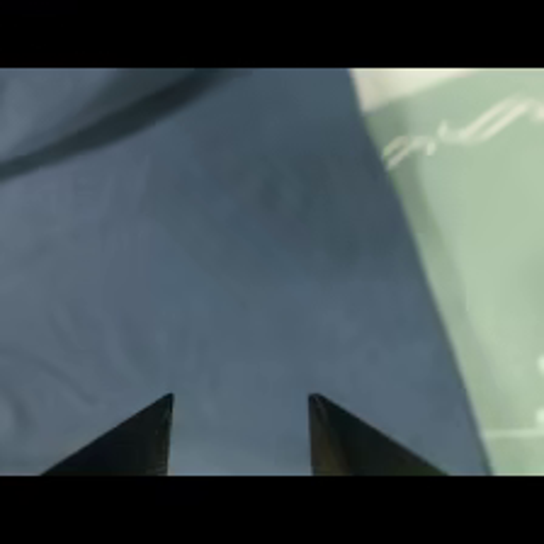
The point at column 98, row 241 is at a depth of 309 mm.
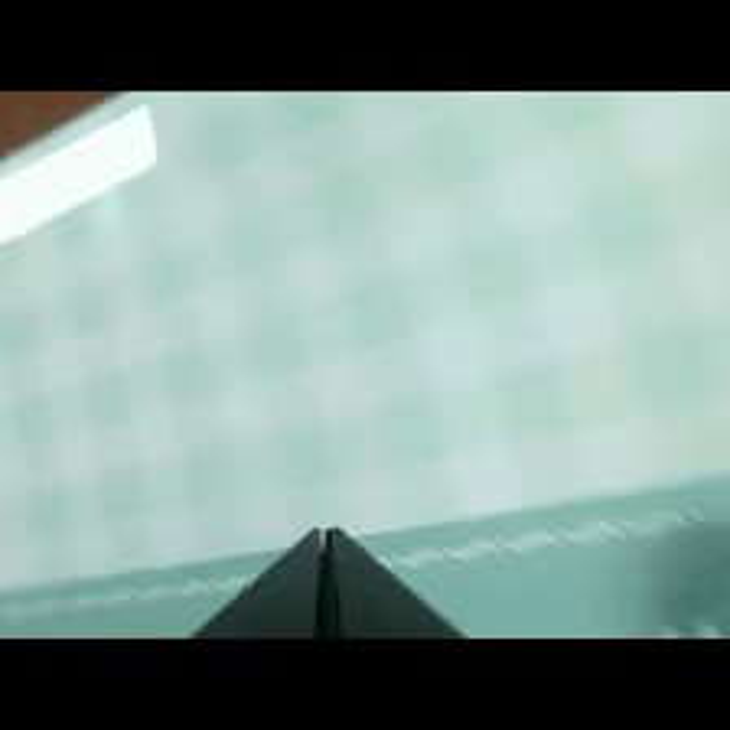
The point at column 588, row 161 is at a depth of 443 mm.
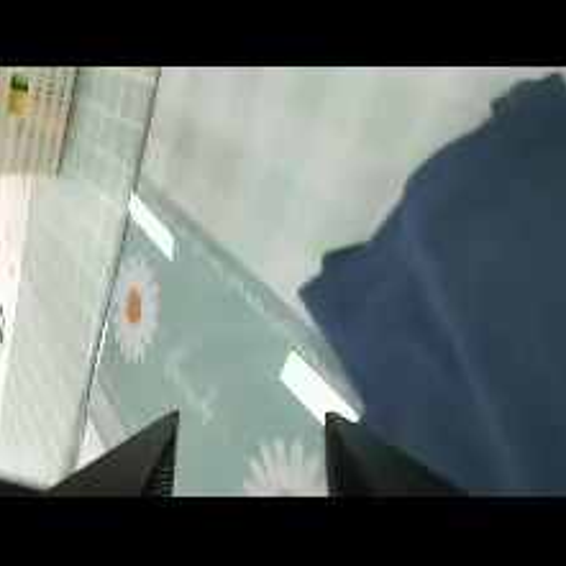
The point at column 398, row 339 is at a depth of 324 mm.
